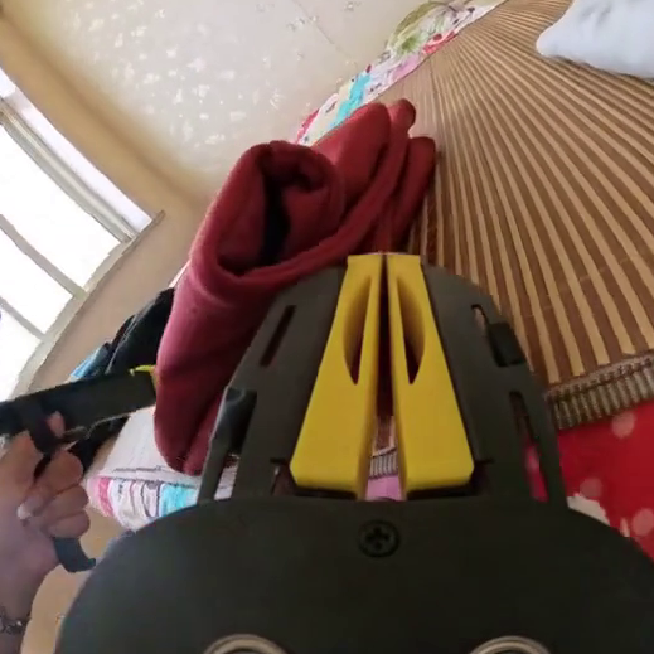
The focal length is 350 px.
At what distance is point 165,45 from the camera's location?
130.2cm

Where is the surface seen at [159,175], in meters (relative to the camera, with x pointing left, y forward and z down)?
(1.054, 1.908, -0.877)

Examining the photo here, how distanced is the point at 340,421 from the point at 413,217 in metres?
0.191

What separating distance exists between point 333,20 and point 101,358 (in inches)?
58.01

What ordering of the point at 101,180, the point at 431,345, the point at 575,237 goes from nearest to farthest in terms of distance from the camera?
the point at 431,345 → the point at 575,237 → the point at 101,180

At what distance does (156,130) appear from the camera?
171.0 centimetres

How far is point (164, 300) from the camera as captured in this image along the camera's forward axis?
702 mm

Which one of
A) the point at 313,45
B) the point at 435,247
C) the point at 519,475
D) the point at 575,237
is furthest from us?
the point at 313,45

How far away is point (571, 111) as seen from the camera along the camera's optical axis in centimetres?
15.3

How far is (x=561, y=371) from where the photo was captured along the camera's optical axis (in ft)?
0.318

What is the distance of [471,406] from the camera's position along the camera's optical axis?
7.1 cm

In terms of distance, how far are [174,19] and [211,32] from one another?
8.62 inches

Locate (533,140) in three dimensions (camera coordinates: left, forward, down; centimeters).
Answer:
(-12.5, 16.9, -11.1)

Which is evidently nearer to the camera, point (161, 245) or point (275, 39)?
point (275, 39)

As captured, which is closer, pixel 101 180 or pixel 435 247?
pixel 435 247

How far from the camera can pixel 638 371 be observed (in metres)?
0.075

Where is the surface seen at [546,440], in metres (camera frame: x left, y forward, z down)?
(-0.045, 0.063, 0.026)

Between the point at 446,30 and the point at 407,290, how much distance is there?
0.996 metres

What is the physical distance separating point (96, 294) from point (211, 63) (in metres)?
1.253

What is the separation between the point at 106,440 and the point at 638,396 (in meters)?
0.843

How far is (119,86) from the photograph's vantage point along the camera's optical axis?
4.974 ft

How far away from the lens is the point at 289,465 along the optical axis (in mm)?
68

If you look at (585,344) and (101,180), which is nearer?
(585,344)
